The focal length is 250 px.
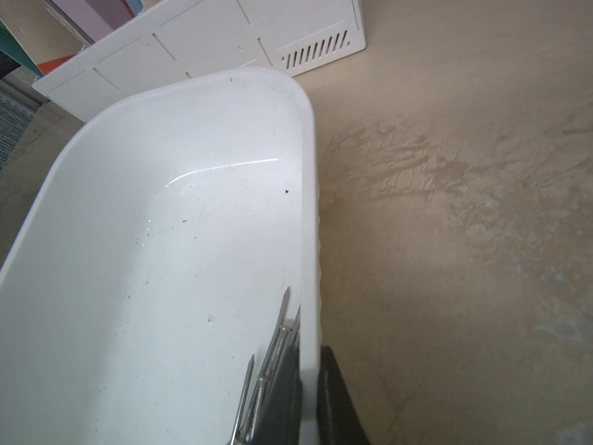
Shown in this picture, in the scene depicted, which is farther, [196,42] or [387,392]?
[196,42]

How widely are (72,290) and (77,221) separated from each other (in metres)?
0.042

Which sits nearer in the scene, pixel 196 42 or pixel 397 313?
pixel 397 313

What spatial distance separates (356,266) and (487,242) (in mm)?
68

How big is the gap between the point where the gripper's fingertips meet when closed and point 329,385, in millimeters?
23

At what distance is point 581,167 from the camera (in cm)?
11.6

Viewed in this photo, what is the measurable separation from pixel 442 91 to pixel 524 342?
0.146 m

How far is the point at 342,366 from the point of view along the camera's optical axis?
12.9 cm

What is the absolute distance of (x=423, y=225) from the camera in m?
0.139

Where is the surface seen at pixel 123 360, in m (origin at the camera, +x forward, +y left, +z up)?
(0.170, 0.112, -0.084)

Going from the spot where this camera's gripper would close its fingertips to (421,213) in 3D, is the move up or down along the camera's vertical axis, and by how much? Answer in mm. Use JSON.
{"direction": "up", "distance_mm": 55}

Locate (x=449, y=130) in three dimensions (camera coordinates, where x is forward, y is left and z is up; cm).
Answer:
(15.3, -9.7, 5.4)

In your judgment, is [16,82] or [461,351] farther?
[16,82]

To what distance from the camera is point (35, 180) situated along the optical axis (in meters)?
0.427

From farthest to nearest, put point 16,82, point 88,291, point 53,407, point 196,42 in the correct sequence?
point 16,82 > point 196,42 > point 88,291 > point 53,407

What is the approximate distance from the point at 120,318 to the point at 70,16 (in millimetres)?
242

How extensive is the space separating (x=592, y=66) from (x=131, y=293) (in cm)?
31.9

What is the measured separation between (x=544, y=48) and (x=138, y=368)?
1.038 ft

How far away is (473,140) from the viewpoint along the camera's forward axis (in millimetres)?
144

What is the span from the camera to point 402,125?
16.8 centimetres

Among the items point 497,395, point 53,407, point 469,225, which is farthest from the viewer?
point 53,407

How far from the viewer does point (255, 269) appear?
165mm

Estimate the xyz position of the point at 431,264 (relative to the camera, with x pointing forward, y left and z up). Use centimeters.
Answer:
(12.9, -7.2, -2.1)

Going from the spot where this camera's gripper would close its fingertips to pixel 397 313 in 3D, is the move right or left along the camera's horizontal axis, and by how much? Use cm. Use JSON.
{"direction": "right", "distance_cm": 4.7}

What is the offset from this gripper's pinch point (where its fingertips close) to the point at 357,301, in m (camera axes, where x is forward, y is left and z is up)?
(0.043, -0.029, 0.009)

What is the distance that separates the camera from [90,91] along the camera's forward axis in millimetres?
267

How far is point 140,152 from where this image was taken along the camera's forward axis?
0.199 metres
